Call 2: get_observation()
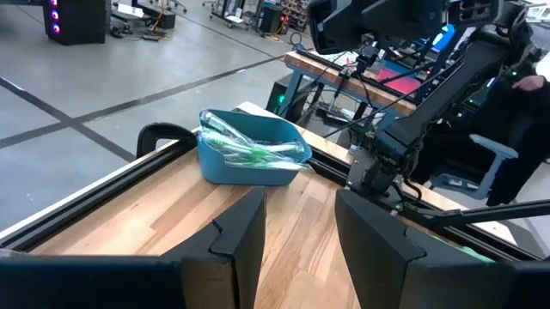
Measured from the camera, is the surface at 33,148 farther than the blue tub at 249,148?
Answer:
Yes
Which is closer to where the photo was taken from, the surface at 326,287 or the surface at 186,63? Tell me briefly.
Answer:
That would be the surface at 326,287.
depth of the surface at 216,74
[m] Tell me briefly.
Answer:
Roughly 3.46 meters from the viewpoint.
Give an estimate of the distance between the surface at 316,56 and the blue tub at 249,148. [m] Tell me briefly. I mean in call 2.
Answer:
Close to 1.43 meters.
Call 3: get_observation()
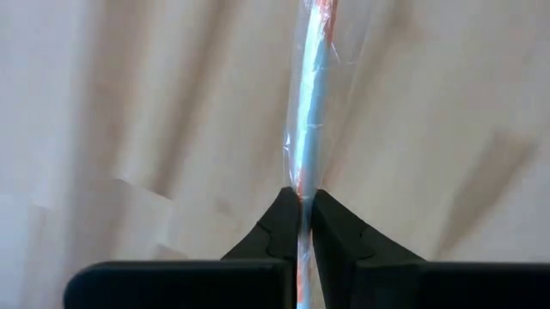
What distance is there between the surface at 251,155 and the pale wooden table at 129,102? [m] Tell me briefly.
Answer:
Straight line: 0.09 meters.
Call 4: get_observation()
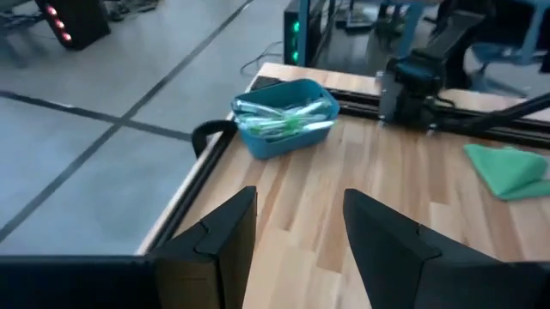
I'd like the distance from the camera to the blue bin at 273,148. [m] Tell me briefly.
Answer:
Approximately 0.56 meters.
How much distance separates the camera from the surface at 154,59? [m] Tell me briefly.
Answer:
The surface at 154,59 sits about 2.76 meters away.
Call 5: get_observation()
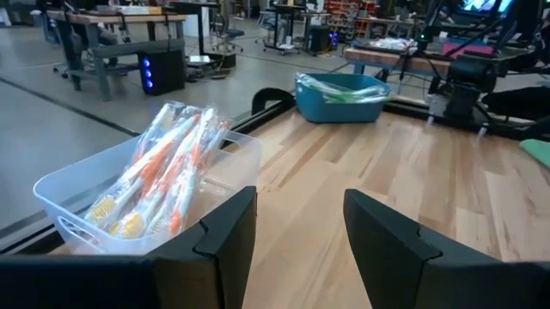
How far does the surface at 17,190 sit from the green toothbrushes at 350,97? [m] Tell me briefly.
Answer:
About 2.09 meters, straight-line.
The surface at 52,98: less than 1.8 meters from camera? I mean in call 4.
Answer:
No
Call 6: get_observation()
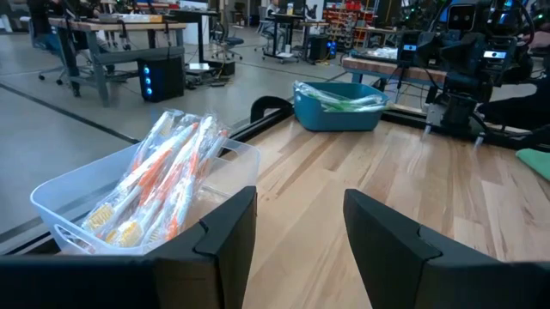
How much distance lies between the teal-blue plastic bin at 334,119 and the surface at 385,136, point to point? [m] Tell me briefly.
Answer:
0.12 meters
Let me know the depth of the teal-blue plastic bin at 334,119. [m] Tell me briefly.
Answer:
I'd say 0.61 meters.
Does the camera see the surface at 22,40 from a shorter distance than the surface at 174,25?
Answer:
No
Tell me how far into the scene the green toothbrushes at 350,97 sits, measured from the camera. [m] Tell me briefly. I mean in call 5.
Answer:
Looks like 0.62 meters.
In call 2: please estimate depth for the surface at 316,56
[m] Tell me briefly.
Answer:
1.76 meters from the camera.
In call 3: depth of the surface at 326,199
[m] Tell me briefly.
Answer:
Estimated at 0.09 meters.
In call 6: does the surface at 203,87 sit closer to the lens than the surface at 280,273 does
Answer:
No
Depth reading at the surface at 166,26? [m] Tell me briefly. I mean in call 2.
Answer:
4.40 meters or so.
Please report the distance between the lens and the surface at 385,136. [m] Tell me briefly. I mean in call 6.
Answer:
It's roughly 0.62 meters from the lens.
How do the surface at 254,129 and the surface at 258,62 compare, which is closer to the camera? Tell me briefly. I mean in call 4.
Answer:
The surface at 254,129 is in front.
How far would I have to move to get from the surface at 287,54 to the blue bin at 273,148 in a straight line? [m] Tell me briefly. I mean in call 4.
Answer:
Roughly 1.86 meters in a straight line.
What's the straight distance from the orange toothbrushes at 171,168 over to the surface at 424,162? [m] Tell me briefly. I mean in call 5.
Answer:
Looks like 0.42 meters.
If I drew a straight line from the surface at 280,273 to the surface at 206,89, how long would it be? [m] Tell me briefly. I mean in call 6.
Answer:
roughly 4.12 meters
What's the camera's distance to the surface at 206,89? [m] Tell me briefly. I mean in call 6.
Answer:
Approximately 4.11 meters.
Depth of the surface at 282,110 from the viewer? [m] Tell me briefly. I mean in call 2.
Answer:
It's roughly 1.80 meters from the lens.
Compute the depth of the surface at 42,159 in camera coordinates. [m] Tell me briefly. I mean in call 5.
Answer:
Roughly 2.01 meters from the viewpoint.
